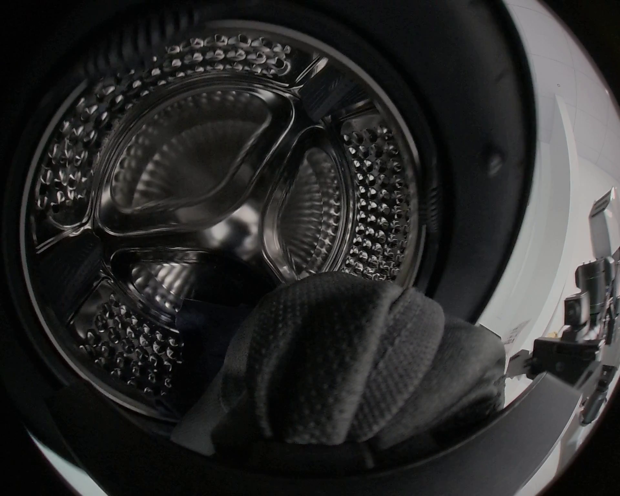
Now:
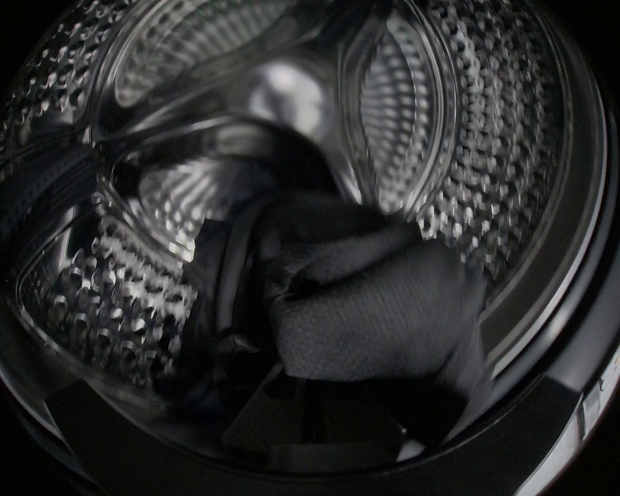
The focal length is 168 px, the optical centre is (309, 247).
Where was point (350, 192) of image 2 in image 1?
[274, 277]
